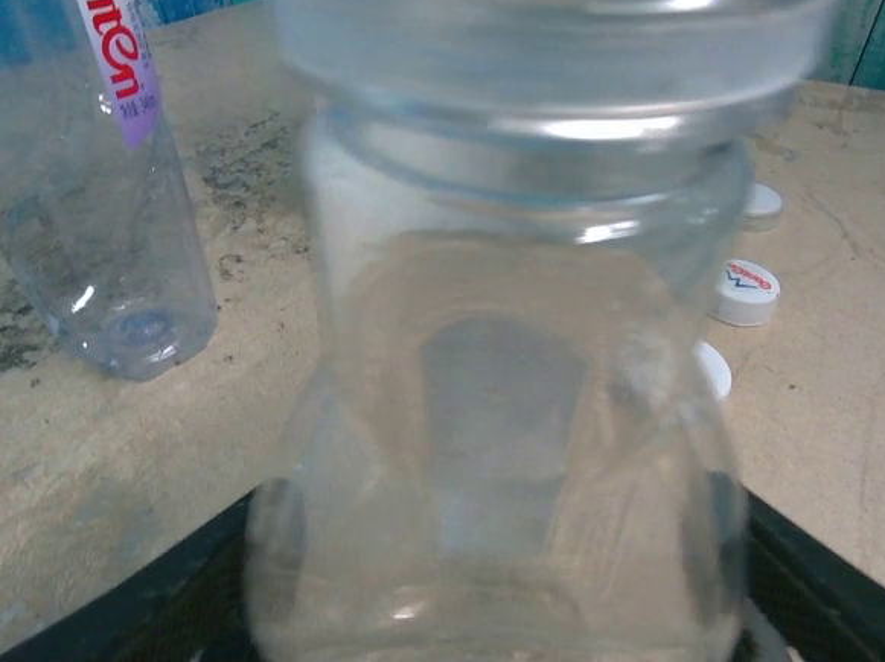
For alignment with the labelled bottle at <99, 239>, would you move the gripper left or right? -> Confirmed: left.
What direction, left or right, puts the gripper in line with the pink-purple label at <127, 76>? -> Looks like left.
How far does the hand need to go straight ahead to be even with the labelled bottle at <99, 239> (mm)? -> 98 mm from the fingertips.
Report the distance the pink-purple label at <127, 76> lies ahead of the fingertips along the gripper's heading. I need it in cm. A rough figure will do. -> Roughly 10 cm ahead of the tips.
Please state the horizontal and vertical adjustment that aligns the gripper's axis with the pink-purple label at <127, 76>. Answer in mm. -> You'd move 100 mm to the left and 54 mm up.
